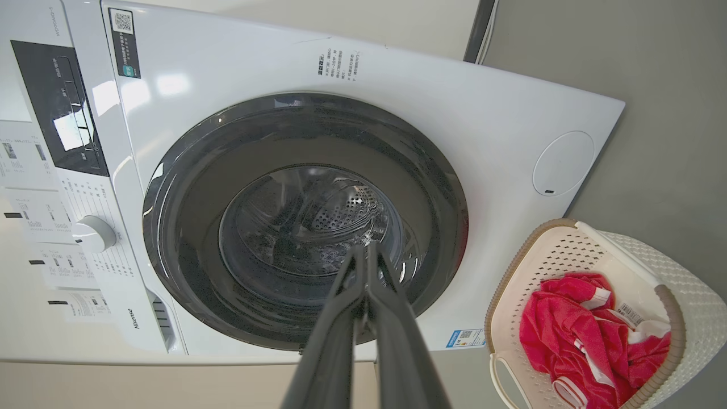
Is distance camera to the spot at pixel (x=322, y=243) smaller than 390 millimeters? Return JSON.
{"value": false}
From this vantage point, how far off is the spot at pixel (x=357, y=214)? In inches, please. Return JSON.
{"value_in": 18.5}
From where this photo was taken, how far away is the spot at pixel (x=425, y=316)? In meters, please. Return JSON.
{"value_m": 0.592}
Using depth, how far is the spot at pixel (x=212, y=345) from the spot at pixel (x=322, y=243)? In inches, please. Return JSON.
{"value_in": 13.6}
